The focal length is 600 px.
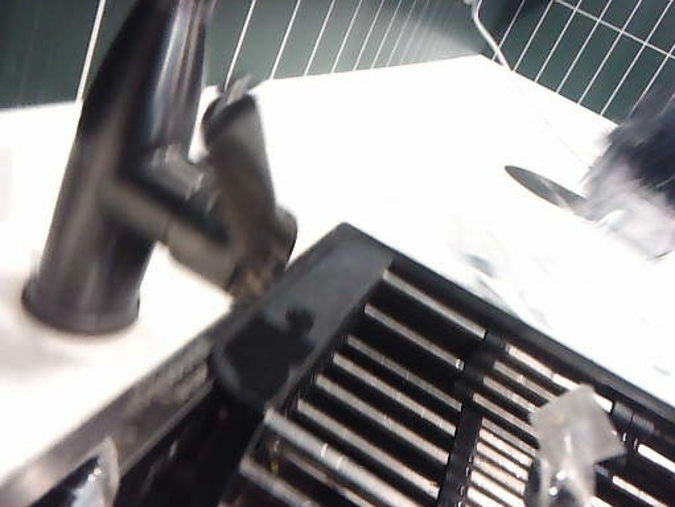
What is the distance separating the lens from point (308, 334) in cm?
31.6

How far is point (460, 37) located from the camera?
130.5 cm

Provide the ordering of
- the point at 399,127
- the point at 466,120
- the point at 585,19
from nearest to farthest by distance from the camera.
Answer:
1. the point at 399,127
2. the point at 466,120
3. the point at 585,19

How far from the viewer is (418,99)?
3.455 ft

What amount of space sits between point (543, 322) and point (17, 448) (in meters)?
0.386

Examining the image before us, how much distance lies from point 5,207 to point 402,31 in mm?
656

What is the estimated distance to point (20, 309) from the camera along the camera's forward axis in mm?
255

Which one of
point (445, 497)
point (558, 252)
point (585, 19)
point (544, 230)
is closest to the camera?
point (445, 497)

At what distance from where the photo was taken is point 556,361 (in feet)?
1.414

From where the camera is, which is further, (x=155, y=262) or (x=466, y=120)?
(x=466, y=120)

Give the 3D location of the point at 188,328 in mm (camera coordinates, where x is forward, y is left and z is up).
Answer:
(290, 71, -35)

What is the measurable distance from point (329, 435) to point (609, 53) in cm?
176.5

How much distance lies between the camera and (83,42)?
30.1 centimetres

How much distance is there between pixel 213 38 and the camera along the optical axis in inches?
15.93

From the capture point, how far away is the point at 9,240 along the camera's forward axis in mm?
294

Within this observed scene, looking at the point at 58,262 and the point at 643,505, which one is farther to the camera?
the point at 643,505

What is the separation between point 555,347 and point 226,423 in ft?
0.897

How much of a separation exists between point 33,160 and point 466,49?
1387mm

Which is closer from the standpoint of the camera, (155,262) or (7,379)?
(7,379)

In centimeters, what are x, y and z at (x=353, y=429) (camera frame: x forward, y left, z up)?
(38.3, -1.0, -11.2)

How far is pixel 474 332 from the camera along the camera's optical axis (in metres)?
0.428

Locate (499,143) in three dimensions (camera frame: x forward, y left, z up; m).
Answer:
(1.060, -0.292, 0.198)

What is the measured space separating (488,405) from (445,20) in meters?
0.829
